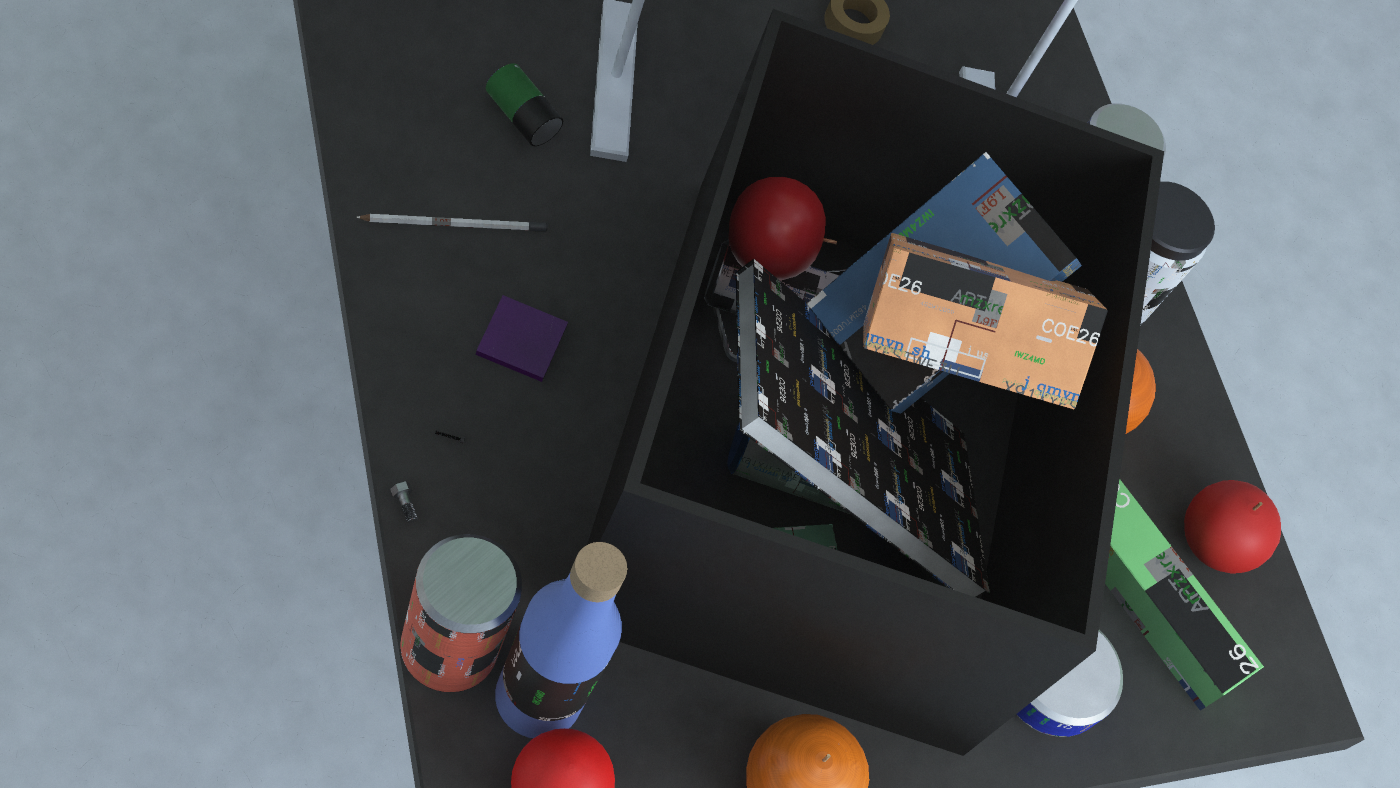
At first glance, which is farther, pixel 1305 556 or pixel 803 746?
pixel 1305 556

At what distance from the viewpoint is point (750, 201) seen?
4.090 feet

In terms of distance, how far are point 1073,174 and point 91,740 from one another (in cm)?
113.6

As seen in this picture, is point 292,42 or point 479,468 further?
point 292,42

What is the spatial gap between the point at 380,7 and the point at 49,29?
3.004ft

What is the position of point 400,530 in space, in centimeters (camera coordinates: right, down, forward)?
(-20.9, 9.5, 120.3)

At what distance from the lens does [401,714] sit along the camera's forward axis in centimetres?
183.6

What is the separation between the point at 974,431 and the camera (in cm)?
135.0

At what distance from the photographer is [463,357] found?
50.34 inches

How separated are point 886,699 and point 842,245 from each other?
404mm

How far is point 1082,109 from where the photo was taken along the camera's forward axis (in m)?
1.544

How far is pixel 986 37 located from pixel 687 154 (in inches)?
12.97

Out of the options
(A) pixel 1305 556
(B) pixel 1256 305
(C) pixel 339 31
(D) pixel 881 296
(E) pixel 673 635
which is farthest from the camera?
(B) pixel 1256 305

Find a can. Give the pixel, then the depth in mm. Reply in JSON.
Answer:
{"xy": [460, 612], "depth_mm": 1056}

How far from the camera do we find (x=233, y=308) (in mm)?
2015

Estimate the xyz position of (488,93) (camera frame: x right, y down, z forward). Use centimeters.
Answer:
(-17.0, -24.2, 138.6)

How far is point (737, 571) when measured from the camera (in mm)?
1063

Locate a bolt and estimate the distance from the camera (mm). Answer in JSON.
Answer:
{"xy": [405, 500], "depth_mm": 1203}

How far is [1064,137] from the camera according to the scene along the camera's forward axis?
1.241 m
